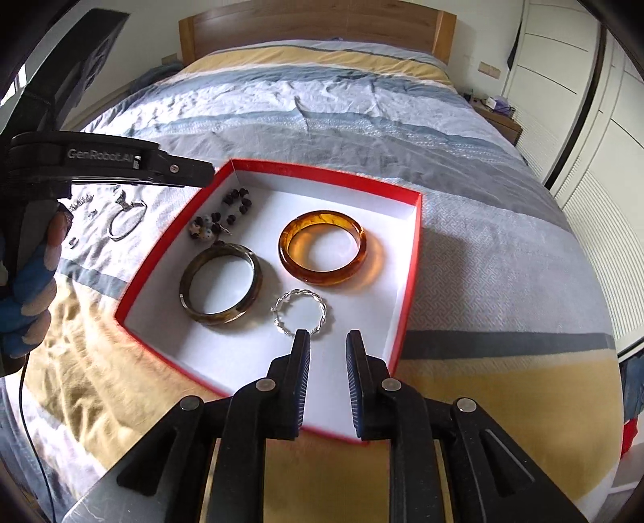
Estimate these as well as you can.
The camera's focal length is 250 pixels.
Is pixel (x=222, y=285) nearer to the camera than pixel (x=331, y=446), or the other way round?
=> Depth-wise, of pixel (x=331, y=446) and pixel (x=222, y=285), the nearer is pixel (x=331, y=446).
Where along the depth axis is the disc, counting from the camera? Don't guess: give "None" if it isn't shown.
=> None
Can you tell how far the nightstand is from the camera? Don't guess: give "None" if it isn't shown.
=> In camera coordinates, the nightstand has a depth of 99 centimeters.
